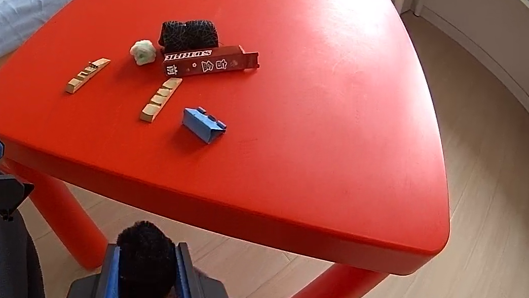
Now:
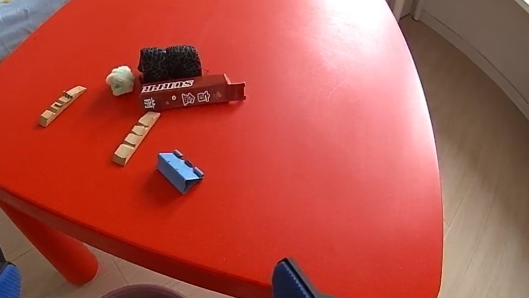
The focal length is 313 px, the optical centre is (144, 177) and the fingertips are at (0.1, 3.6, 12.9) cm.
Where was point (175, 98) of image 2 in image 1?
[195, 65]
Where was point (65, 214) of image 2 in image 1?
[98, 166]
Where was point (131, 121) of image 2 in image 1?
[155, 85]
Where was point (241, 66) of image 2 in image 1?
[252, 41]
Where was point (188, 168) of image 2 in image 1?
[212, 122]
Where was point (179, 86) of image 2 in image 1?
[199, 55]
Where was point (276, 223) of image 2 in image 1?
[296, 169]
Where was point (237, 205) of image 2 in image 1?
[259, 154]
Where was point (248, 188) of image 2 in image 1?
[267, 139]
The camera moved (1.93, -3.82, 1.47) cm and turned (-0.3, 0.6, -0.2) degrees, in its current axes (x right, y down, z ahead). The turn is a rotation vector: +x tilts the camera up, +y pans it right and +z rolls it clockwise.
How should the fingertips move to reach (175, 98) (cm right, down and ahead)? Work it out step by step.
Same point in image 1: (195, 65)
Lens distortion: too large to triangulate
Estimated depth ≈ 26.6 cm
Right of the camera ≈ 2.7 cm
Down from the camera ≈ -6.9 cm
From the fingertips = (right, down, depth) - fingertips = (2.7, -6.9, 26.6) - (0.1, 3.6, 12.9) = (2.6, -10.5, 13.7) cm
Between the fingers? no
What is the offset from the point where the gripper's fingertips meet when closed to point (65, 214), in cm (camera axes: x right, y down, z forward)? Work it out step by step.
Same point in image 1: (98, 166)
Lens distortion: small
With the camera's turn undone = (98, 166) rotated by (0.3, -0.6, 0.2) degrees = (95, 164)
Parallax in y = 164 - 214 = -50 px
Pixels from centre = 164 - 177 = -13 px
Depth = (focal length * move down - pixels from centre * move ahead) / parallax = (313 * (-3.82) - (-13) * 1.47) / (-50) = (-1195.66 - (-19.11)) / (-50) = -1176.55 / (-50) = 23.5 cm
Right of the camera ≈ -6.1 cm
Down from the camera ≈ 2.9 cm
From the fingertips = (right, down, depth) - fingertips = (-6.1, 2.9, 23.5) - (0.1, 3.6, 12.9) = (-6.2, -0.7, 10.6) cm
Between the fingers? no
